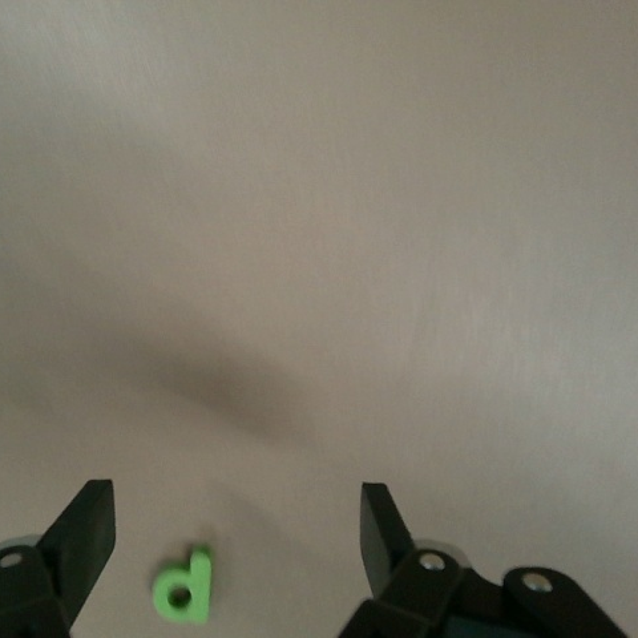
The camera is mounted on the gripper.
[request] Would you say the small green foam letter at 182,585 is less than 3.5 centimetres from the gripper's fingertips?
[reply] No
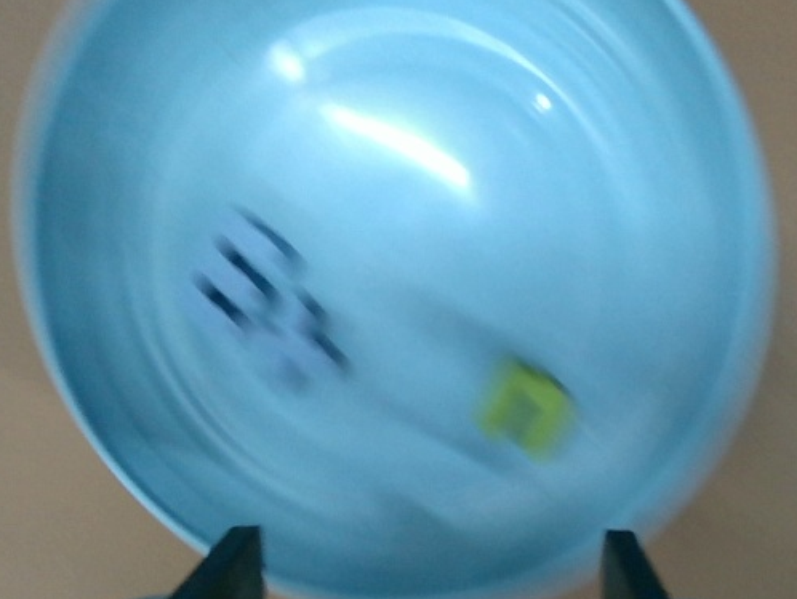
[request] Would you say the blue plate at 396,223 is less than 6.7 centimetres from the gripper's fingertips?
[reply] No
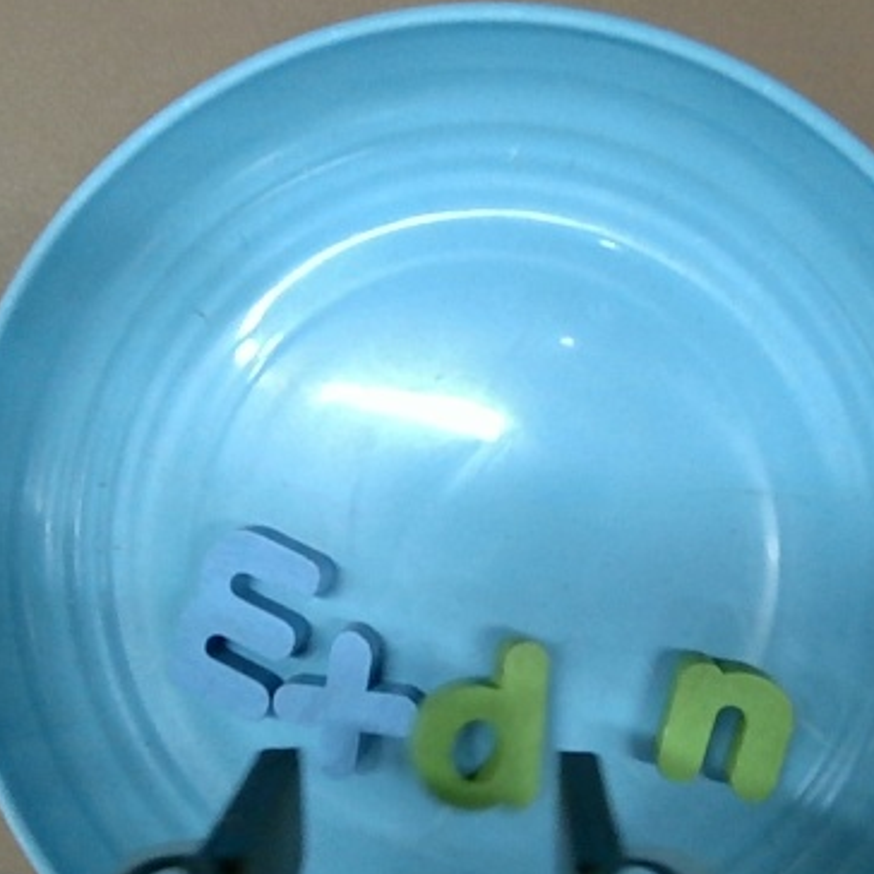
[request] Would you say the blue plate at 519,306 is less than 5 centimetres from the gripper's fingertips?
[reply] No
